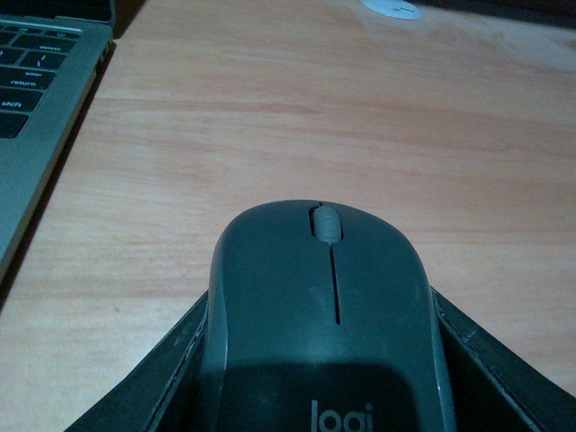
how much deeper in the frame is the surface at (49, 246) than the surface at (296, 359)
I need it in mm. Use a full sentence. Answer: The surface at (49, 246) sits deeper in the scene than the surface at (296, 359), by 53 millimetres.
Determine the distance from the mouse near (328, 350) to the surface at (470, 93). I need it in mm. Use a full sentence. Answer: A string stretched from the mouse near (328, 350) to the surface at (470, 93) would measure 283 millimetres.
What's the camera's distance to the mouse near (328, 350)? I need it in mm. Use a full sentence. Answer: The scene depth at the mouse near (328, 350) is 71 millimetres.
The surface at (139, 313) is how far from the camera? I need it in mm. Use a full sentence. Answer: In camera coordinates, the surface at (139, 313) has a depth of 112 millimetres.
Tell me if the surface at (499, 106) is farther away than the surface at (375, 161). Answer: Yep.
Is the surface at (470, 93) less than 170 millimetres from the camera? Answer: Nope.
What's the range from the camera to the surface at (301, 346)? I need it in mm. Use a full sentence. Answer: The camera's distance to the surface at (301, 346) comes out to 71 millimetres.
